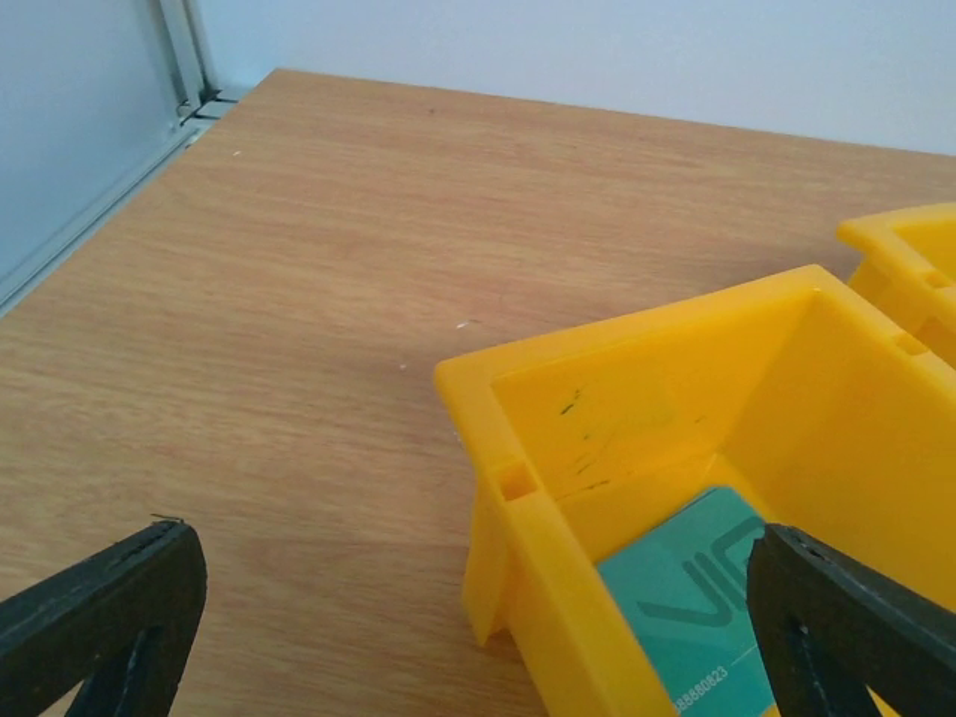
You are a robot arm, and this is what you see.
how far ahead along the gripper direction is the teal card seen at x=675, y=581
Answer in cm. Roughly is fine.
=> Still 6cm.
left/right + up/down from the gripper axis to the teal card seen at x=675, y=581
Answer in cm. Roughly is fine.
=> 6cm right and 7cm down to line up with the teal card seen at x=675, y=581.
